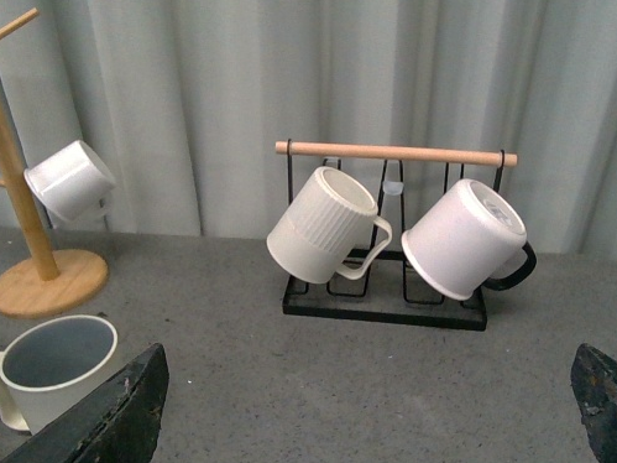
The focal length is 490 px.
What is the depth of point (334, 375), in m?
0.477
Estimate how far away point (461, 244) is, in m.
0.456
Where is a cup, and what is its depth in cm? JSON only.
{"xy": [331, 212], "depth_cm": 46.8}
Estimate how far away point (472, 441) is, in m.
0.412
